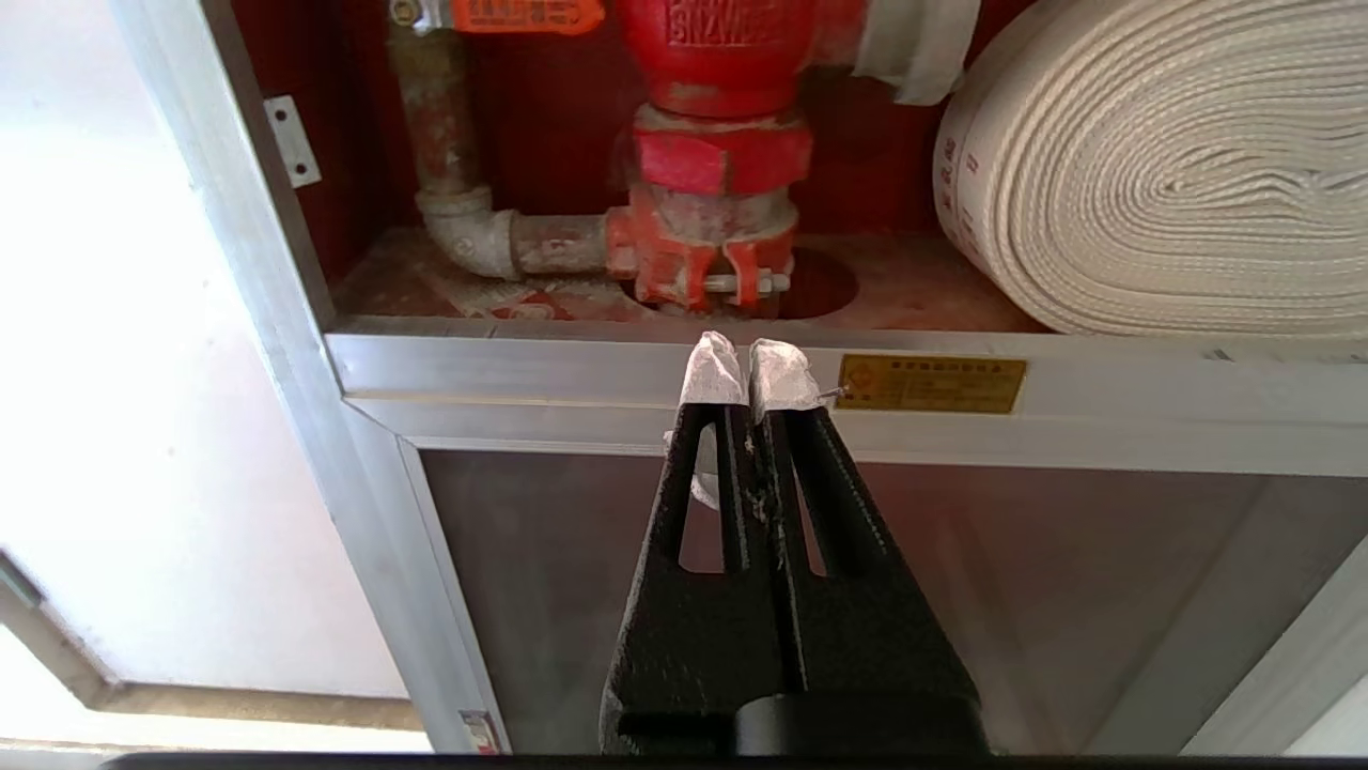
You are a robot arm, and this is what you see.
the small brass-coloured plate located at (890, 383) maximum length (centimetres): 9.2
